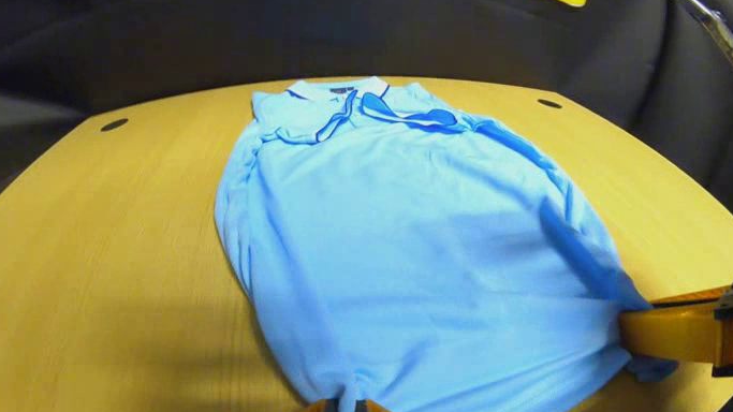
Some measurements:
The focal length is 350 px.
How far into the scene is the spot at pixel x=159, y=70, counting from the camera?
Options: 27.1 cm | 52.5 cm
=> 52.5 cm
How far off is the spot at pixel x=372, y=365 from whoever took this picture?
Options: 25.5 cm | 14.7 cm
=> 14.7 cm
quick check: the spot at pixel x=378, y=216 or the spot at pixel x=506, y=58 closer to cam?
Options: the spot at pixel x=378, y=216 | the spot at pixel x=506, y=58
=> the spot at pixel x=378, y=216
